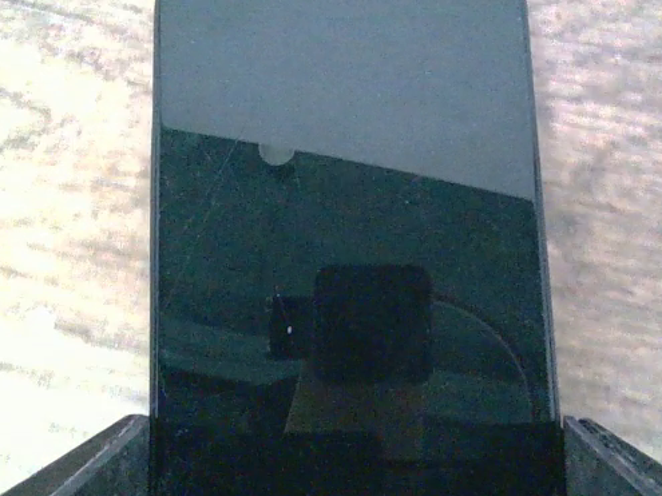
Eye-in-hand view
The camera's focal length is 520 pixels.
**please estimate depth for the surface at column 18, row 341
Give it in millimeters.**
105 millimeters

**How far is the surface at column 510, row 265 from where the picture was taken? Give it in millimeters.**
94 millimeters

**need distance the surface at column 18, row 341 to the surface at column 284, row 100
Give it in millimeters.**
71 millimeters

